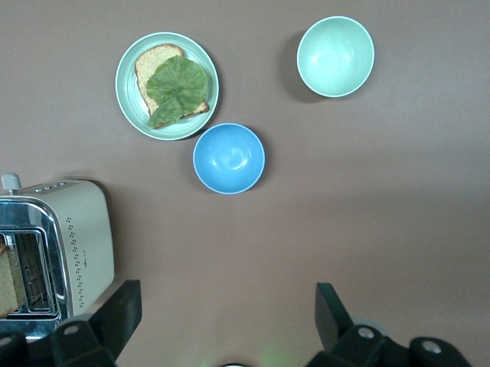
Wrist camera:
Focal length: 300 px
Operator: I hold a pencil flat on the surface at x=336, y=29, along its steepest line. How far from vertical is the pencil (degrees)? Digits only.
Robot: 45
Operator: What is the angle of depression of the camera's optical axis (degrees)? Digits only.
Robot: 79
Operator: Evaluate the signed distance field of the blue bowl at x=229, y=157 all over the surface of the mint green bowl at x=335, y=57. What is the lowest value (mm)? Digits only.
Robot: 131
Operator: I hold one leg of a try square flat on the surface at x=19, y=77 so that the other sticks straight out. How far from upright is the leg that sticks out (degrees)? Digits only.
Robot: 0
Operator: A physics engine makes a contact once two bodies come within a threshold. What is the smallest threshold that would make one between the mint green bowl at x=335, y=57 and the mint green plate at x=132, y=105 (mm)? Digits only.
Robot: 150
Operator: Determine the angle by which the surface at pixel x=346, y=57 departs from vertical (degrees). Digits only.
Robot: 73
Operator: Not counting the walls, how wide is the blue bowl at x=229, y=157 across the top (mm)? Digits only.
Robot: 125
